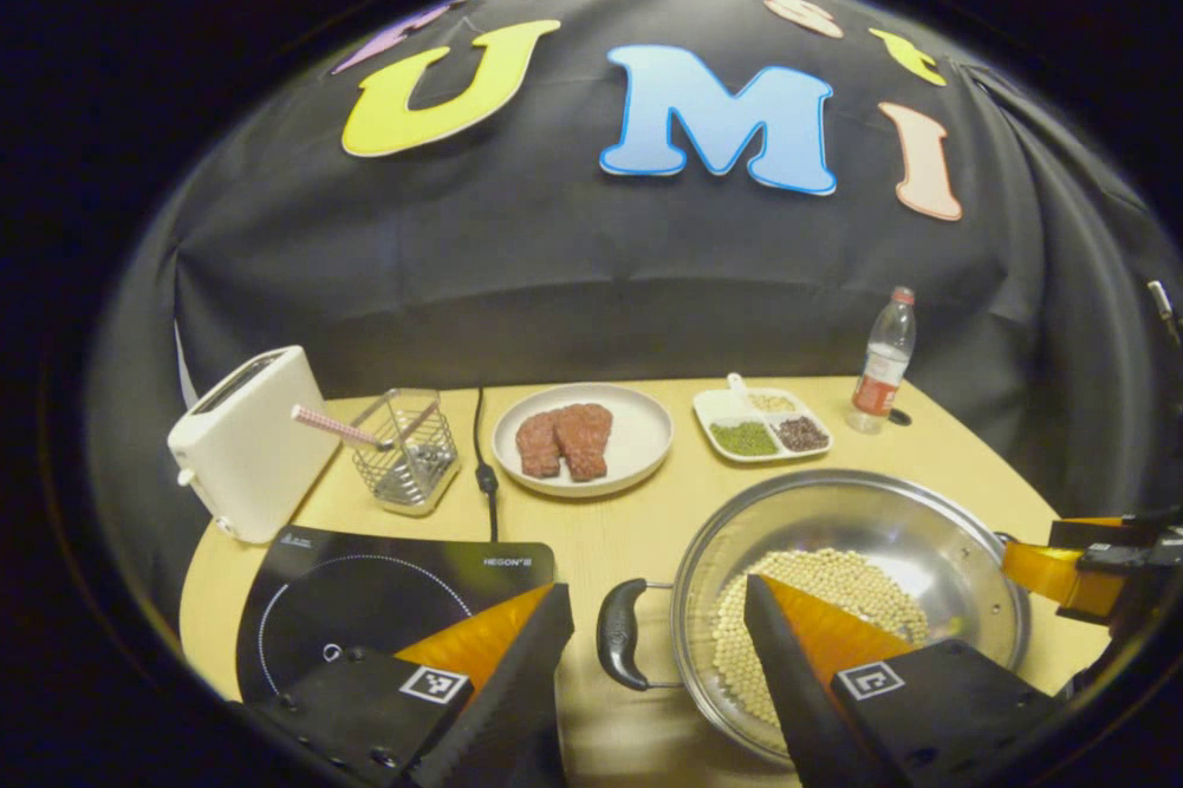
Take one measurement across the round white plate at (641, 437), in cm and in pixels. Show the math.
Physical size ≈ 22.3 cm
Edges: (493, 440), (671, 440)
Size in pixels = 671 - 493 = 178 px
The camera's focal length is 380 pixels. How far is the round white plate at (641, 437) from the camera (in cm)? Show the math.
Depth = focal length * physical size / size in pixels = 380 * 22.3 / 178 = 47.6 cm
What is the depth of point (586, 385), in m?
0.532
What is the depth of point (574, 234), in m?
0.470
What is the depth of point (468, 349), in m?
0.540
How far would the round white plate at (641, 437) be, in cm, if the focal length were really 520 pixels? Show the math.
Depth = focal length * physical size / size in pixels = 520 * 22.3 / 178 = 65.1 cm
